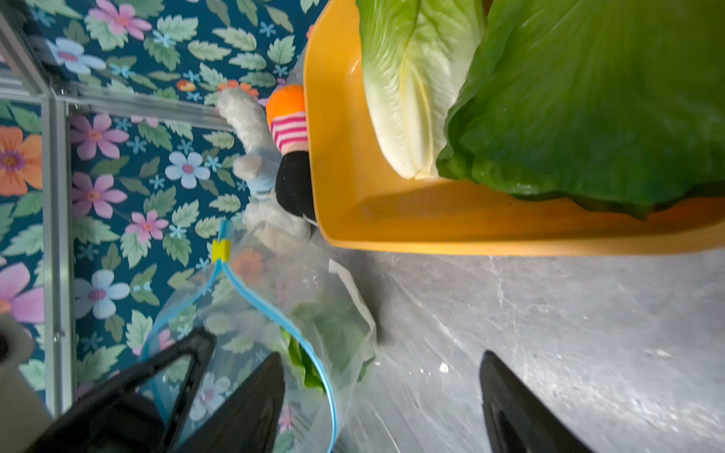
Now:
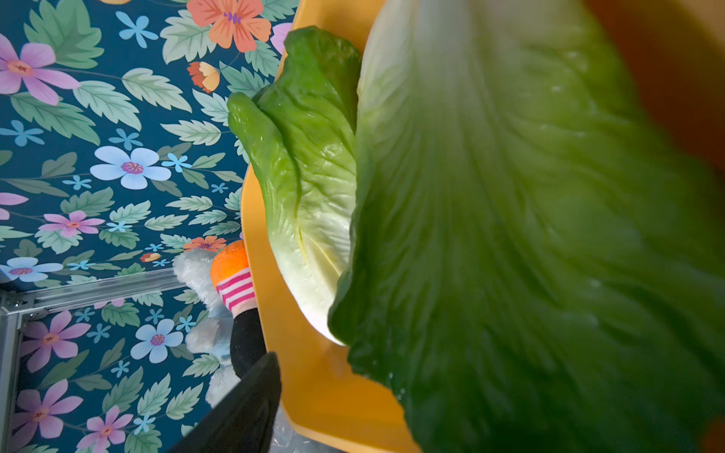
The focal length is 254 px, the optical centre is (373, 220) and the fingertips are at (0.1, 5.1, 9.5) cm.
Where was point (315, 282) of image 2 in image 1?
[398, 118]
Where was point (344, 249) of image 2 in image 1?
[436, 90]
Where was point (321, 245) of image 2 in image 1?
[421, 79]
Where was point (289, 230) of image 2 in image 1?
[385, 65]
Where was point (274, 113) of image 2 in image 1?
out of view
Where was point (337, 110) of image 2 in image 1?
out of view
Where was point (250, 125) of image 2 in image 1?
out of view
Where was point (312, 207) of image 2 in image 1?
[422, 42]
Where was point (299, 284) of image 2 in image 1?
[381, 118]
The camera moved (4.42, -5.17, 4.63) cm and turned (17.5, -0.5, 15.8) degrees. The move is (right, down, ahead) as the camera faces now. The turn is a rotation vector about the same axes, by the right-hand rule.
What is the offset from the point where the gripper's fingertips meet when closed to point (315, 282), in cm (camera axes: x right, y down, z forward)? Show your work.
Same point in image 1: (398, 118)
Lens distortion: small, but non-square pixels can throw off triangulation
Depth ≈ 14.6 cm
Right of the camera ≈ -3.3 cm
Down from the camera ≈ 3.4 cm
From the fingertips = (right, down, depth) − fingertips = (-3.3, 3.4, 14.6) − (0.1, 5.1, 9.5) = (-3.4, -1.7, 5.1) cm
Between the fingers? no
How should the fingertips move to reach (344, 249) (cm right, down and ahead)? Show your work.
Same point in image 1: (436, 90)
Lens distortion: small, but non-square pixels can throw off triangulation
Depth ≈ 13.3 cm
Right of the camera = (x − centre x) × depth ÷ focal length = (344 − 373) × 13.3 ÷ 254 = -1.5 cm
Down from the camera = (y − centre y) × depth ÷ focal length = (249 − 220) × 13.3 ÷ 254 = 1.5 cm
From the fingertips = (right, down, depth) − fingertips = (-1.5, 1.5, 13.3) − (0.1, 5.1, 9.5) = (-1.6, -3.6, 3.8) cm
Between the fingers? no
